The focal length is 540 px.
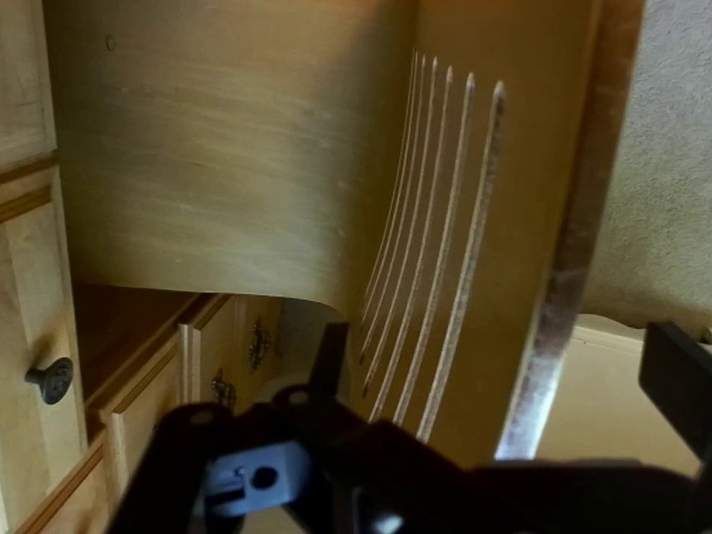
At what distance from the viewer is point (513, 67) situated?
16.0 centimetres

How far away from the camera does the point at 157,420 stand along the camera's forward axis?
654 millimetres

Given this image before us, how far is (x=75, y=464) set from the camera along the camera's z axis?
0.469 meters

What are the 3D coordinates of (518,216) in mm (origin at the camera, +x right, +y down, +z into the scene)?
(45, -14, 146)

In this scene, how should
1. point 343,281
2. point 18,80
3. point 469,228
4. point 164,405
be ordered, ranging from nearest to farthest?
point 469,228
point 18,80
point 343,281
point 164,405

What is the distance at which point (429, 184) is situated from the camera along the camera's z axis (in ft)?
0.915

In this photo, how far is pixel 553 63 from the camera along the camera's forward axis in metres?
0.129

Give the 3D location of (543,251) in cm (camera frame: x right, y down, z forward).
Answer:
(4.5, -0.4, 12.9)

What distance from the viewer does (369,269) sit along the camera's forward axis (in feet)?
1.872

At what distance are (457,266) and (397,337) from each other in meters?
0.117

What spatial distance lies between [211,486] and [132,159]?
54.0 centimetres

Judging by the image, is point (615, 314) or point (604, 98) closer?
point (604, 98)

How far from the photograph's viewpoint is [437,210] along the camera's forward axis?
0.830 feet

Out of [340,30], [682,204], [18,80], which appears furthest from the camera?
[682,204]

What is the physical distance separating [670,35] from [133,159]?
0.729m

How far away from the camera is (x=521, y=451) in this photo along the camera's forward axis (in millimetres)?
148

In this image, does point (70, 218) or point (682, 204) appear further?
point (682, 204)

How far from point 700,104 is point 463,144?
0.757 meters

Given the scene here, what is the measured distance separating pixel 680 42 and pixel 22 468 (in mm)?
904

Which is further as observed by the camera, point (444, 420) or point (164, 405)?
point (164, 405)

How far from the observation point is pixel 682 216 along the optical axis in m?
0.850

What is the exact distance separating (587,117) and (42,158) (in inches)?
13.50

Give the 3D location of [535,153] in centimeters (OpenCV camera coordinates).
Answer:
(4.6, -2.9, 13.7)
